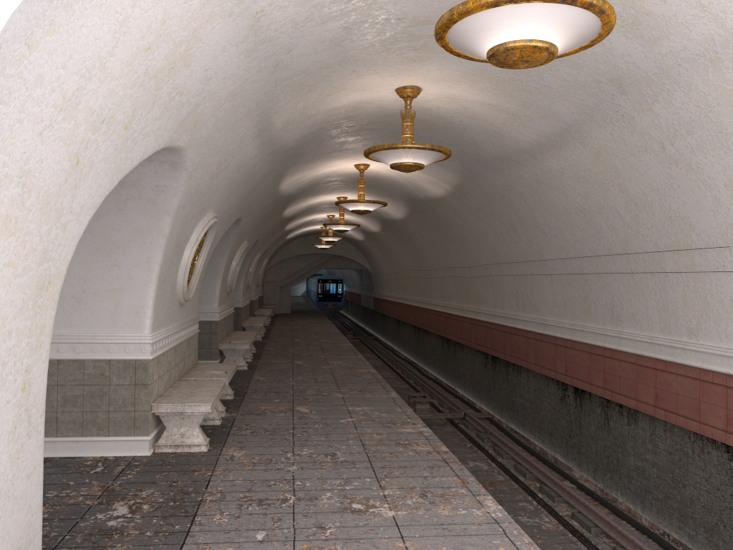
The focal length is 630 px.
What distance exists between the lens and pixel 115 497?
205 inches

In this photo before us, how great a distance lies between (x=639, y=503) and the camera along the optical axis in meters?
7.76

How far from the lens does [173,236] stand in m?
6.59

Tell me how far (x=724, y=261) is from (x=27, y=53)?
5.88 m

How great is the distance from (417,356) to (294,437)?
14.5 m

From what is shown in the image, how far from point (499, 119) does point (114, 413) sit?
5.45m

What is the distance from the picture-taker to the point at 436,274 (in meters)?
17.9

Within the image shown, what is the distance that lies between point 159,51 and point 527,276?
8591 mm

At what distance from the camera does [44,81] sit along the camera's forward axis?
8.70ft

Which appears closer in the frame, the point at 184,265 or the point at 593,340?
the point at 184,265

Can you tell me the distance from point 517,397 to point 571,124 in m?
6.52

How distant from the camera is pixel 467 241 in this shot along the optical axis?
45.0 ft

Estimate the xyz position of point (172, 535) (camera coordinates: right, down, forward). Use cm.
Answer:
(-136, 183, 446)

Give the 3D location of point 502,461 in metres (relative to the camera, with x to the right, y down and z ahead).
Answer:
(2.15, 2.96, 10.08)

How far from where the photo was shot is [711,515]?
21.1 feet

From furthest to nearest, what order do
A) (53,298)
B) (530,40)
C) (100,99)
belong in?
1. (53,298)
2. (530,40)
3. (100,99)

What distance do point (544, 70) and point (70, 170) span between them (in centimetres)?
444

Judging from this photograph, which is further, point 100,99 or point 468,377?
point 468,377

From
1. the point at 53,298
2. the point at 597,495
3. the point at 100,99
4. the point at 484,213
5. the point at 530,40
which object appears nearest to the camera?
the point at 100,99

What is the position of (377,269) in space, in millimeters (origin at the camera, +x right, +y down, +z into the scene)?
(513, -248, 29322)

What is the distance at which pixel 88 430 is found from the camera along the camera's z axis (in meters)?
6.39

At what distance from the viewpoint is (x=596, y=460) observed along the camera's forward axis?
8.86 meters

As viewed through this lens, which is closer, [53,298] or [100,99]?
[100,99]
